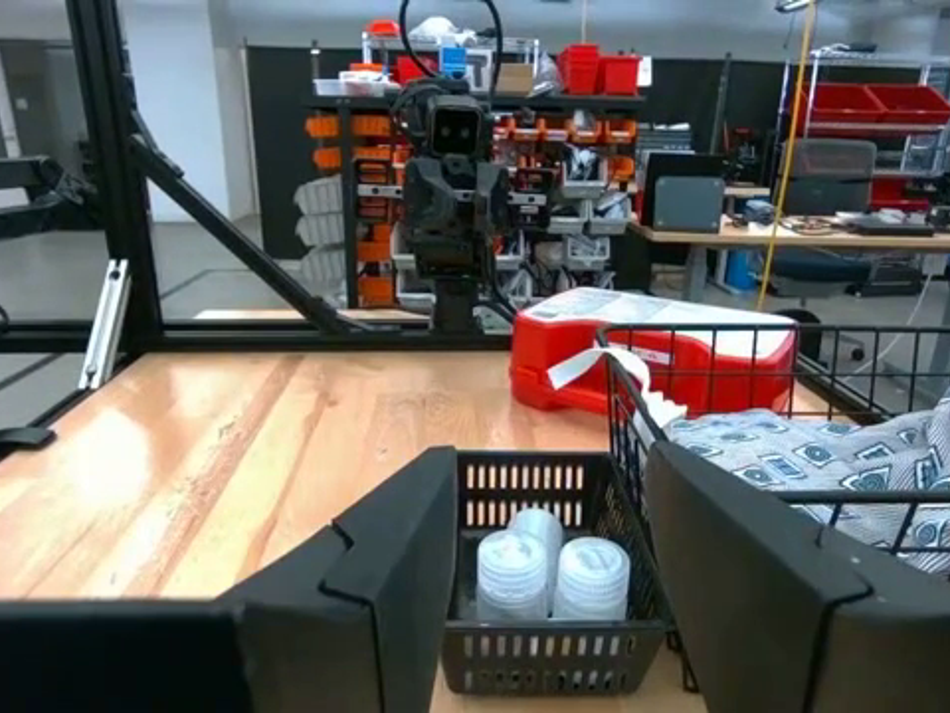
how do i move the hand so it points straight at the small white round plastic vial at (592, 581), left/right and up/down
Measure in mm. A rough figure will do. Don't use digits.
Right thirty-five millimetres, then down one hundred thirty-four millimetres
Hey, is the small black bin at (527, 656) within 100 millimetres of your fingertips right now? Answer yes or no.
No
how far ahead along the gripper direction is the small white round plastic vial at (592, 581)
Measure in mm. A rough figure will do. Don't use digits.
One hundred thirty-eight millimetres
